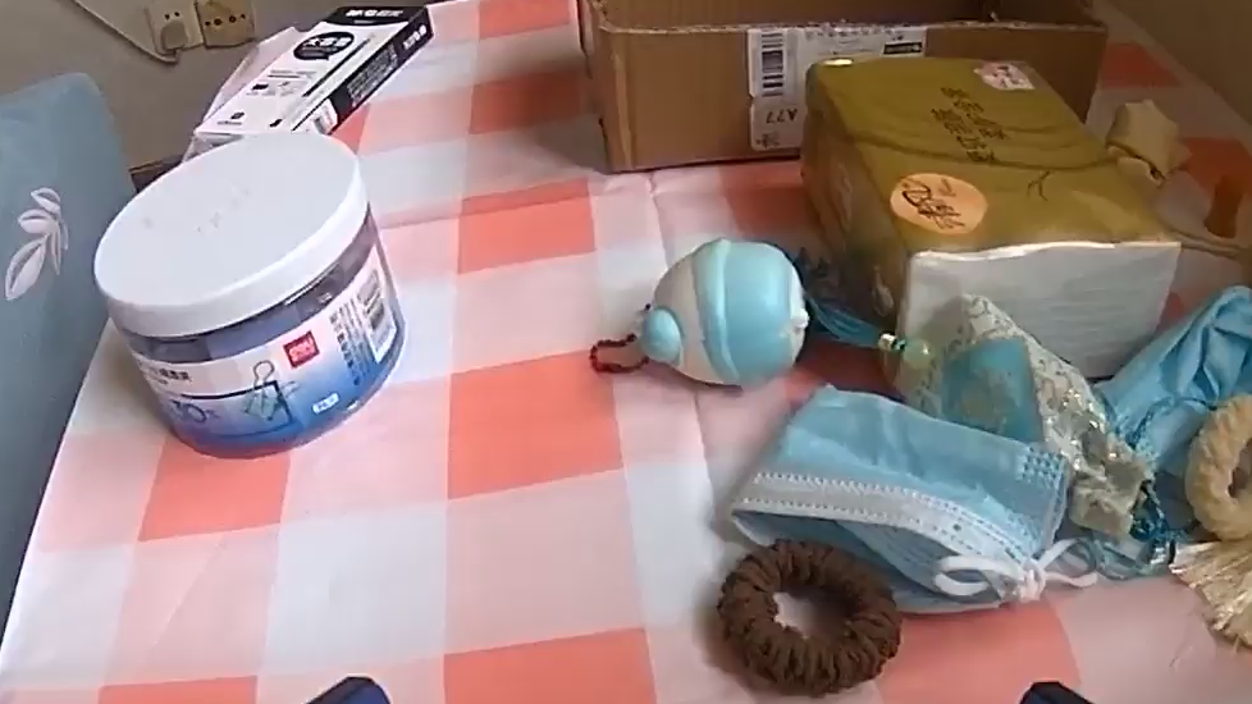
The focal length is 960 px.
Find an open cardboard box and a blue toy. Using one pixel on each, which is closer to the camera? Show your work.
Open cardboard box: at (830, 36), depth: about 35.6 cm
Blue toy: at (729, 332), depth: about 28.6 cm
Comparison: 28.6 < 35.6
Closer: blue toy
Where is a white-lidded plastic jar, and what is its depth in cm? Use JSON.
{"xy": [254, 293], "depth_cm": 25.9}
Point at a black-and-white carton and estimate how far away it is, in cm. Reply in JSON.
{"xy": [320, 82], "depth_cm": 44.3}
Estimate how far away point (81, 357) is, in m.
0.768
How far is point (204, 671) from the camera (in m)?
0.247
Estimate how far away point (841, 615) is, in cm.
25.2
